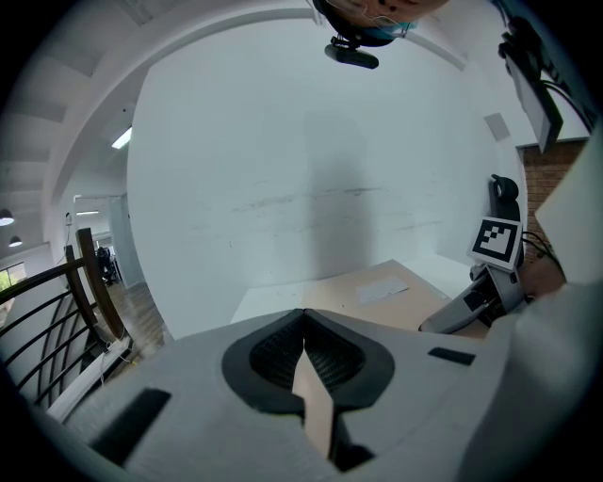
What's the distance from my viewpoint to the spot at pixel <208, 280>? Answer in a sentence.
Measured from the camera, the spot at pixel <208, 280> is 0.490 m away.
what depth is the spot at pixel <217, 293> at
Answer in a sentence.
The picture puts the spot at pixel <217, 293> at a depth of 0.502 m.
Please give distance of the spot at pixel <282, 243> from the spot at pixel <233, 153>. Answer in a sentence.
The real-world distance between the spot at pixel <282, 243> and the spot at pixel <233, 153> is approximately 0.350 m.
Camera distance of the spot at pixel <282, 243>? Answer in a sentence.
The camera is separated from the spot at pixel <282, 243> by 0.473 m.
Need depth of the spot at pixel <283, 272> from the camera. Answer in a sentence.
Seen from the camera, the spot at pixel <283, 272> lies at a depth of 0.495 m.
